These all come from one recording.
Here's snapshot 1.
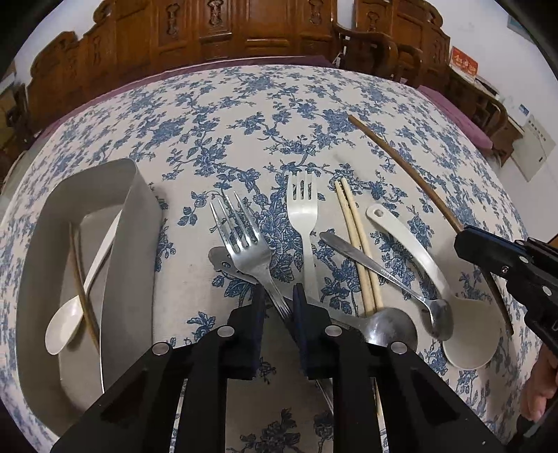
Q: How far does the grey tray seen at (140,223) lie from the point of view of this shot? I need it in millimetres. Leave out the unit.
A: 121
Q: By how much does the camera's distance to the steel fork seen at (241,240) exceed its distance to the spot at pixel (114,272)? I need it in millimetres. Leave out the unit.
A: 64
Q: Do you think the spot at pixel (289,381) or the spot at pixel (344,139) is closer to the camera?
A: spot at pixel (289,381)
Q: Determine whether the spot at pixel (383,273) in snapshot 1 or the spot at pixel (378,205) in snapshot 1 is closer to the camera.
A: spot at pixel (383,273) in snapshot 1
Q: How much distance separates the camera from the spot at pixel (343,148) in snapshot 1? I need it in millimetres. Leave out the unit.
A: 217
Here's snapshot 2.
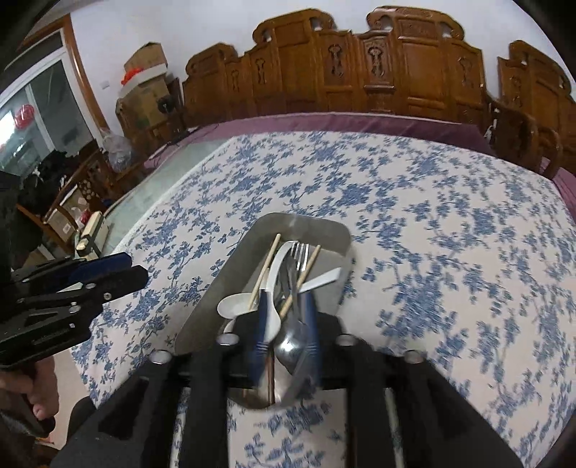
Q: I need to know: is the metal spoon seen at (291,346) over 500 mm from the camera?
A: No
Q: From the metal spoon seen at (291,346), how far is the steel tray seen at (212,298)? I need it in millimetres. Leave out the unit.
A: 98
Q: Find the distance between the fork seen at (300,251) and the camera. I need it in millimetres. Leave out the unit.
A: 279
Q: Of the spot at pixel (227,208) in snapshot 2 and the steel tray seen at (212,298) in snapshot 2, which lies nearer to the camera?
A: steel tray seen at (212,298) in snapshot 2
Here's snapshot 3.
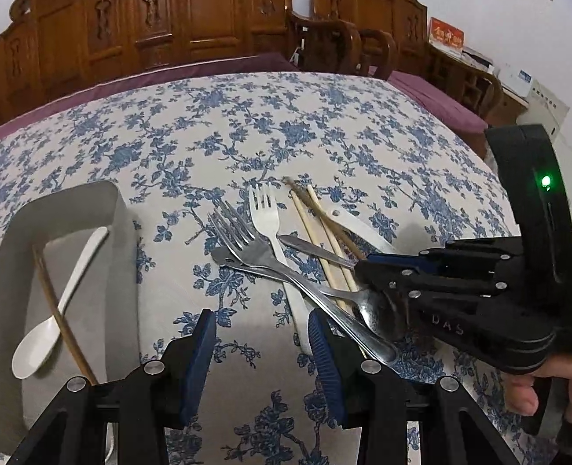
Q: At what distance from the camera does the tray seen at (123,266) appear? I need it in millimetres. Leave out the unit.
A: 161
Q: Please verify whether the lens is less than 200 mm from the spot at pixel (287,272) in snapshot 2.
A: No
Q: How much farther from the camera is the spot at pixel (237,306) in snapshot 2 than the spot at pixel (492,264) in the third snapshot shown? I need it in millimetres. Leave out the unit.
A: 96
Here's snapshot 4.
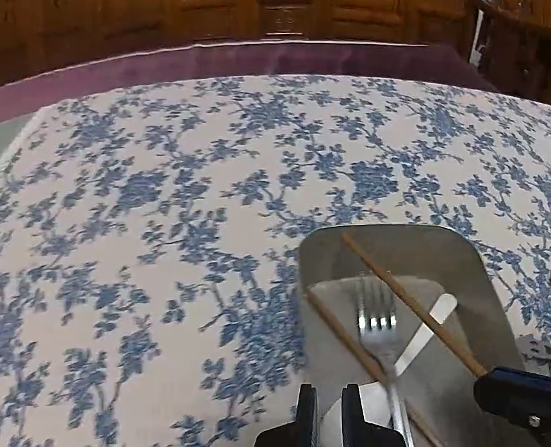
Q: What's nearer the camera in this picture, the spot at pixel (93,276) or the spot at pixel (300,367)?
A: spot at pixel (300,367)
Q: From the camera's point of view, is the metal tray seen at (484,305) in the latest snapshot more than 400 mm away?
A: No
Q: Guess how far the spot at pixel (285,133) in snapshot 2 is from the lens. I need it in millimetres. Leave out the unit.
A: 609
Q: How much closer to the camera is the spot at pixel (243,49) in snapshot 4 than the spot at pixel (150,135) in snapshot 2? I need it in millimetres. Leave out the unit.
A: 333
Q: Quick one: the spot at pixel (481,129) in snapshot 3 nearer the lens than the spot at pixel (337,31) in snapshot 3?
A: No
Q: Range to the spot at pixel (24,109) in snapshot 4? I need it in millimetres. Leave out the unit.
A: 872
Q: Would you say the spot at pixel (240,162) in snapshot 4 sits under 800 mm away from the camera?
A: Yes
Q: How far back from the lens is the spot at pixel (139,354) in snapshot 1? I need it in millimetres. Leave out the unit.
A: 94
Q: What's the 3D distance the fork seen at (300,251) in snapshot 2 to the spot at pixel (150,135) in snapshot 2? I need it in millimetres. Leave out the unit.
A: 1735
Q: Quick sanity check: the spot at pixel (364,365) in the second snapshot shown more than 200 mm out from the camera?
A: No
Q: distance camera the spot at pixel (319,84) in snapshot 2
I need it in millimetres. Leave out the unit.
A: 989
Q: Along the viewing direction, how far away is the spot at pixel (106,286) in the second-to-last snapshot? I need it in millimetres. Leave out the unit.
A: 124
